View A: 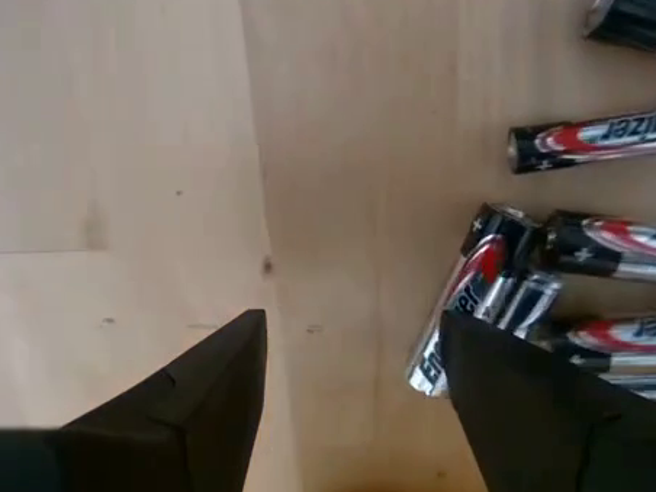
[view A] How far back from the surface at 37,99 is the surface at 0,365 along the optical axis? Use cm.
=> 3.0 centimetres
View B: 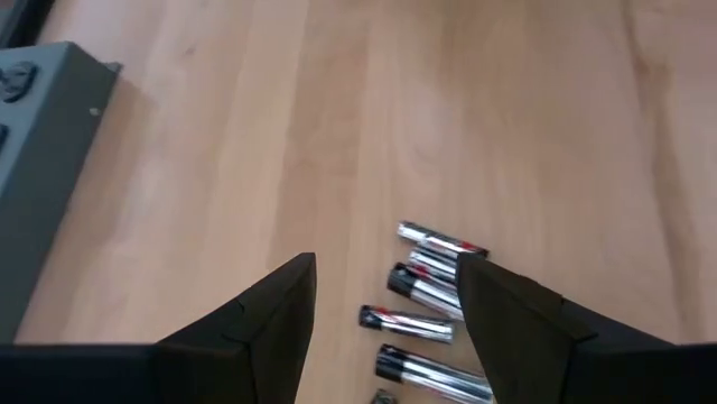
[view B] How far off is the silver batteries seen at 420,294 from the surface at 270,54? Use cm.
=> 19.9 centimetres
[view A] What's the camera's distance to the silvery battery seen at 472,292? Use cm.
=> 11.2 centimetres
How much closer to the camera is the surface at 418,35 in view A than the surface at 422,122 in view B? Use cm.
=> 10.2 centimetres
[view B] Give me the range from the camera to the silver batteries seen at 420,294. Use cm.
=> 16.2 centimetres
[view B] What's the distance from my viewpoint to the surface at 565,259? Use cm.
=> 15.9 centimetres
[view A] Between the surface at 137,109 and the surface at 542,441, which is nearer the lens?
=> the surface at 542,441
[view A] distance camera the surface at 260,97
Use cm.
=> 11.0 centimetres
